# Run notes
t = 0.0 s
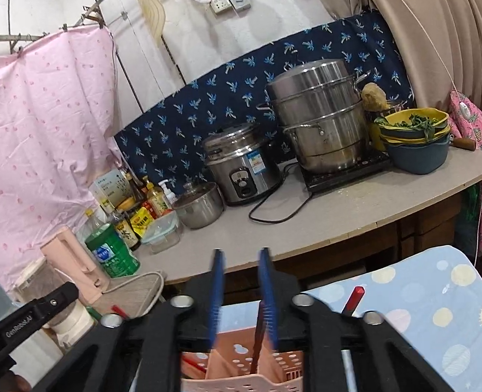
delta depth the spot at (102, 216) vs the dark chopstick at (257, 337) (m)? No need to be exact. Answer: 0.73
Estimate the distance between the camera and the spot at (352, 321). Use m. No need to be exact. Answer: 0.07
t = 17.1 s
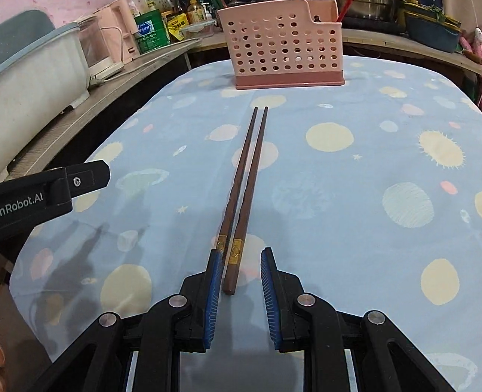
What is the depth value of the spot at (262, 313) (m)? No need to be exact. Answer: 0.13
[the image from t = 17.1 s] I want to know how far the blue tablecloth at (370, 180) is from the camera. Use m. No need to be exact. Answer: 0.18
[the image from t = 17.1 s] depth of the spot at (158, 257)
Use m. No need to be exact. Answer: 0.17
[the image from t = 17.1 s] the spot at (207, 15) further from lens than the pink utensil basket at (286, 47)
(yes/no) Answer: yes
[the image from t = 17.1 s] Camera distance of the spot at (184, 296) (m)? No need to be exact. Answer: 0.08
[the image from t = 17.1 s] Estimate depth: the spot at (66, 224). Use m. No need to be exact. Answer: 0.23
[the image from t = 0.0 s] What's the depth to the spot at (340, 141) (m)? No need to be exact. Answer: 0.60
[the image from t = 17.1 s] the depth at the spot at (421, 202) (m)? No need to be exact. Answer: 0.15
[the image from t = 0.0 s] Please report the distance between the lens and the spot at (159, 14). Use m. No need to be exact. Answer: 0.66
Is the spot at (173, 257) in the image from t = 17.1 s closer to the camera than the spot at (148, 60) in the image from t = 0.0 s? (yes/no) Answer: yes
